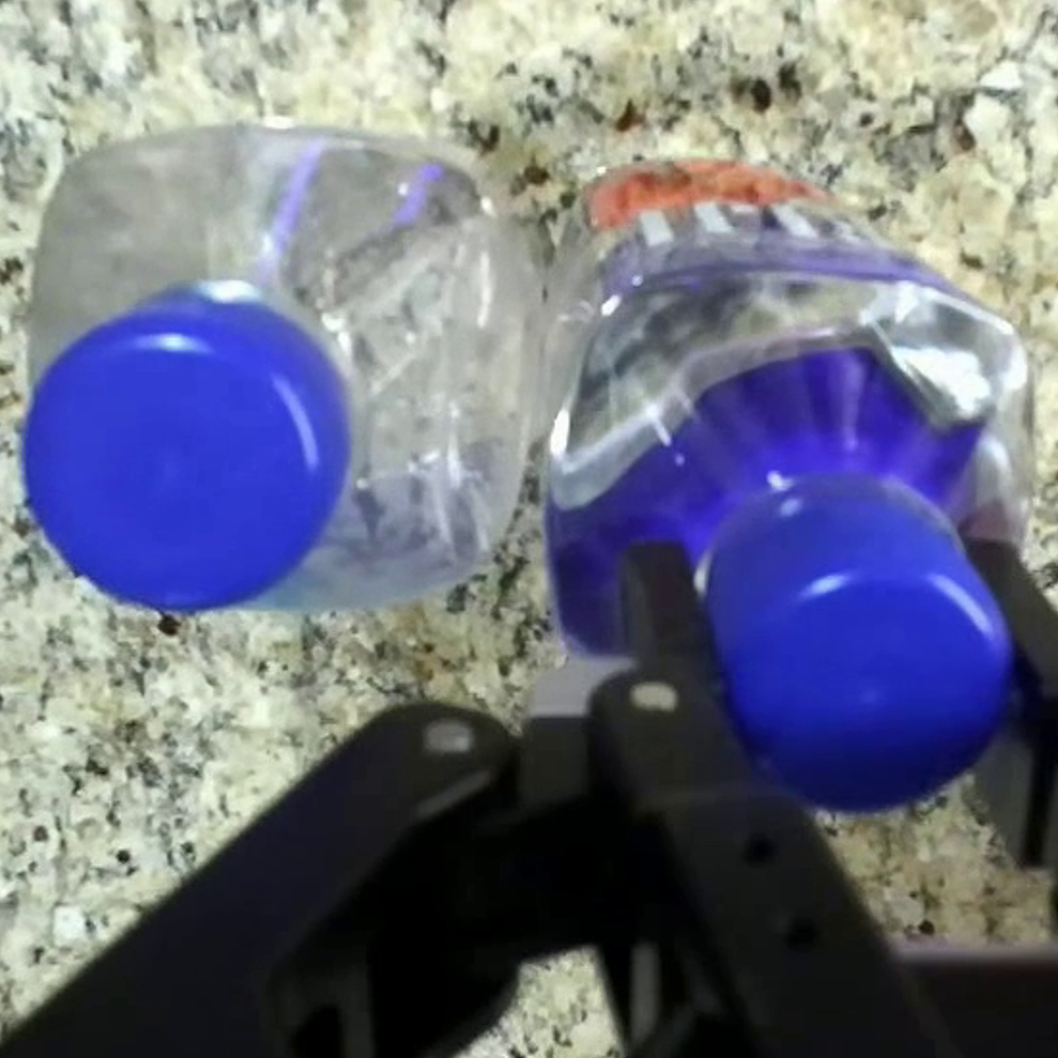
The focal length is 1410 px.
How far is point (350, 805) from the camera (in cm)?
11.0
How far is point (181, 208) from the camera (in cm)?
16.1
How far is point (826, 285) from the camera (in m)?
0.178
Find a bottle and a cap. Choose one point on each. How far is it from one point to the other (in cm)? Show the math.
Bottle: at (792, 429), depth ~ 16.8 cm
Cap: at (187, 438), depth ~ 12.7 cm
Offset in the image plane ~ 6.1 cm
Depth offset = 16.8 - 12.7 = 4.1 cm
Straight-line distance = sqrt(offset in the image plane**2 + depth offset**2) = sqrt(6.1**2 + 4.1**2) = 7.3 cm
